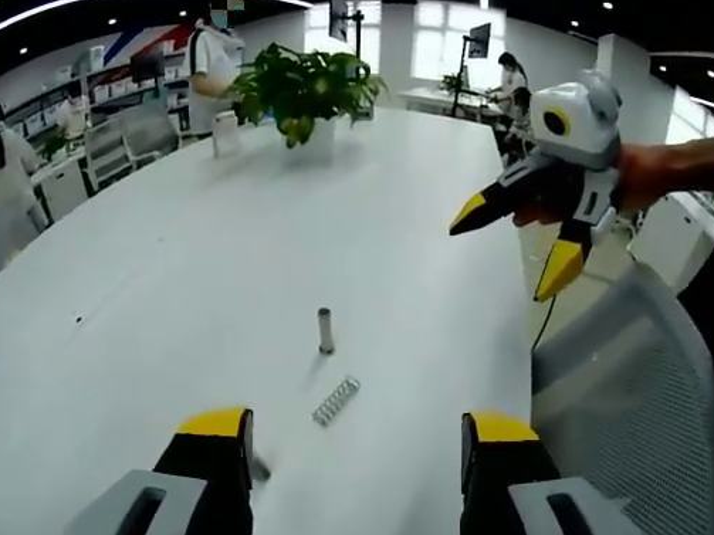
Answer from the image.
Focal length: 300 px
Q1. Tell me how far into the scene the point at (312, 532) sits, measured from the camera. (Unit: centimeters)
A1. 15.8

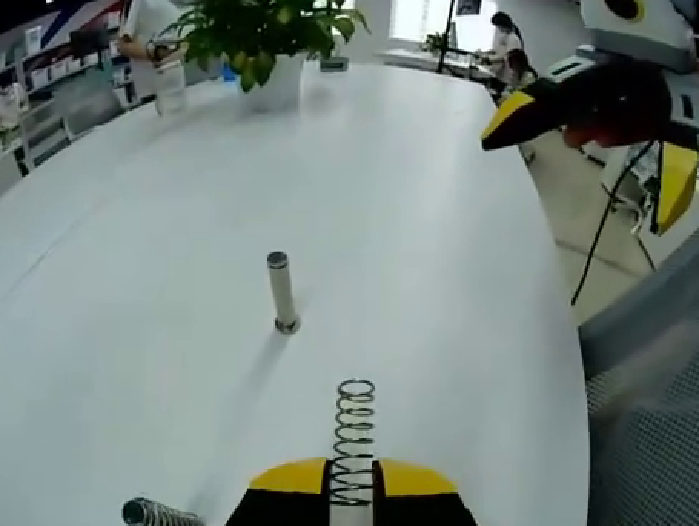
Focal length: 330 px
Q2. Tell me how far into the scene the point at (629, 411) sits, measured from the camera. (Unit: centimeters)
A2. 15.7

